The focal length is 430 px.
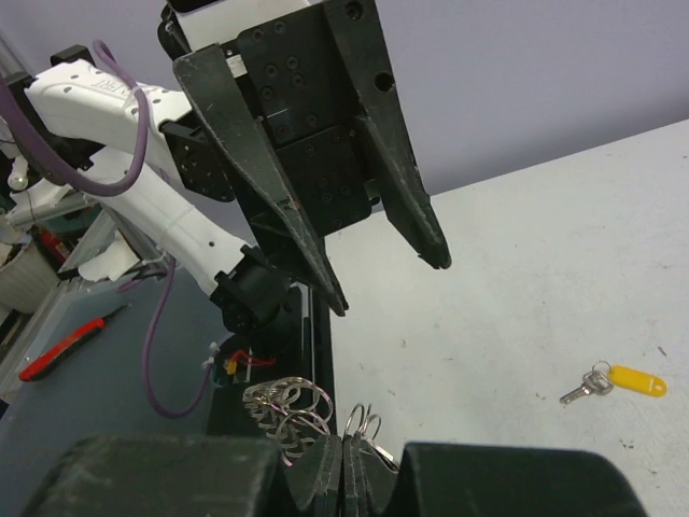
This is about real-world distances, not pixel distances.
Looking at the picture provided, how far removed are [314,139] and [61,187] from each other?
52.33 inches

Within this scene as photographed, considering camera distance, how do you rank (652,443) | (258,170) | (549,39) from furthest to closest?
1. (549,39)
2. (652,443)
3. (258,170)

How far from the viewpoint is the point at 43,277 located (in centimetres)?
234.1

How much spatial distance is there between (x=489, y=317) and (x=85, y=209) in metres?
1.209

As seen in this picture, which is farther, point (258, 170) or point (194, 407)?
point (194, 407)

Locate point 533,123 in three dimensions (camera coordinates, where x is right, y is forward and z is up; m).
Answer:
(0.326, 0.718, 0.228)

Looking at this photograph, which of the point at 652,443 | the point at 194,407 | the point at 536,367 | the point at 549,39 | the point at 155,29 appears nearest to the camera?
the point at 652,443

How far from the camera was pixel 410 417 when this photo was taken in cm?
44.2

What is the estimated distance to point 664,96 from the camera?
704 millimetres

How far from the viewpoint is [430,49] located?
631 mm

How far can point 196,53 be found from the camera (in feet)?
0.545

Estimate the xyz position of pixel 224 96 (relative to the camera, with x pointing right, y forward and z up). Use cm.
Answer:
(-4.6, 16.6, 6.3)

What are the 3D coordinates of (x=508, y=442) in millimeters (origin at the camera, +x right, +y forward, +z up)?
(156, 394, -173)

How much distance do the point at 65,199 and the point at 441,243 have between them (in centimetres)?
139.3

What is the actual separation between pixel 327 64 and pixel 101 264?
0.885 m

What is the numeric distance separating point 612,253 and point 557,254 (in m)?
0.062

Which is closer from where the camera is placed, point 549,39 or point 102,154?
point 102,154

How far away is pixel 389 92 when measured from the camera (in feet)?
0.545

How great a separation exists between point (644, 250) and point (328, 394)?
41.9cm

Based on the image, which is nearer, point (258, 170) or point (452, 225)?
point (258, 170)

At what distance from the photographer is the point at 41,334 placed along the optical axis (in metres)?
0.785

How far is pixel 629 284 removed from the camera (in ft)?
1.578

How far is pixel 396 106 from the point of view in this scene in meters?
0.165
